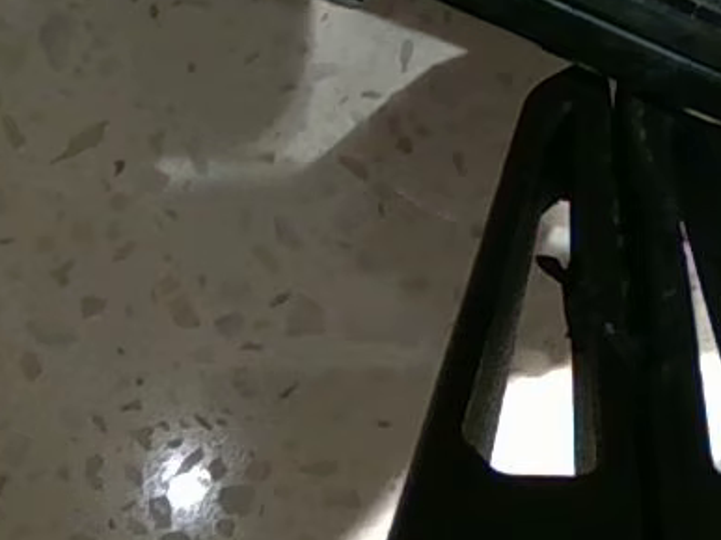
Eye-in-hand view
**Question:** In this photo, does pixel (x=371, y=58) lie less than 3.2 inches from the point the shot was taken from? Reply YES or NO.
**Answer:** NO

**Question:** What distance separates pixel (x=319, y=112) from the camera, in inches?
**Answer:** approximately 5.8 inches

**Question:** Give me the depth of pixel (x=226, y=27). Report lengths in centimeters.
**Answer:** approximately 14.2 centimeters

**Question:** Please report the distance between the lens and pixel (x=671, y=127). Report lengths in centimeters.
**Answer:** approximately 11.5 centimeters

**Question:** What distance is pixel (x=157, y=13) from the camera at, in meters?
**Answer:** approximately 0.141 meters

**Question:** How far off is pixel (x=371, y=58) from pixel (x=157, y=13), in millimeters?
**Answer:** approximately 25 millimeters

